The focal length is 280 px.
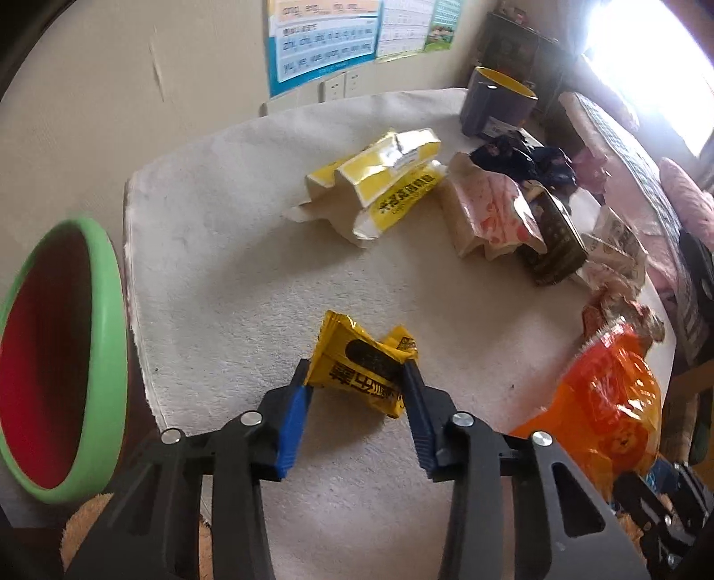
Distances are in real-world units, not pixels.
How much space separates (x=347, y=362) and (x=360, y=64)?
73.8cm

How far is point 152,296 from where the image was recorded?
0.479 ft

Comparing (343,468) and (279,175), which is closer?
(343,468)

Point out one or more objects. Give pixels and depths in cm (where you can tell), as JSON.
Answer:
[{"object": "torn yellow carton", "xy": [383, 187], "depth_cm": 15.5}, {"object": "small yellow wrapper", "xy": [362, 368], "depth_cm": 10.8}, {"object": "pale cloth-covered table", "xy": [215, 249], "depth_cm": 16.7}, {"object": "pink wrapper", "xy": [495, 213], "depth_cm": 16.9}, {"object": "orange bag", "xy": [612, 401]}, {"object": "green-rimmed bin", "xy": [109, 312]}]

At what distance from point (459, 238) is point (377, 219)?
0.200 feet

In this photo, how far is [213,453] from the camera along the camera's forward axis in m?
0.064

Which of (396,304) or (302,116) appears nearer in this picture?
(396,304)

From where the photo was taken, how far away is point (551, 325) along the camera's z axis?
0.559ft

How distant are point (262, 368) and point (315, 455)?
0.054 metres

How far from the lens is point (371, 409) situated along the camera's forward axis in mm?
136

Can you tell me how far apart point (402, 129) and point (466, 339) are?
229 millimetres

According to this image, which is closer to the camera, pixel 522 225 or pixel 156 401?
pixel 156 401

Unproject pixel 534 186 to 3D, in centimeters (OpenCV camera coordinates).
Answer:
(14.5, -9.3, 17.6)

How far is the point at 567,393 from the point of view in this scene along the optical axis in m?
0.096

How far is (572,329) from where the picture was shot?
0.172 meters

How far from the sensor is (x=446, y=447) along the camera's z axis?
2.71 inches

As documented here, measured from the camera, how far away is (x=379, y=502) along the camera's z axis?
0.114 metres

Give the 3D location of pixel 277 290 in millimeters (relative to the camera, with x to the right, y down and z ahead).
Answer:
(-47, -6, 159)
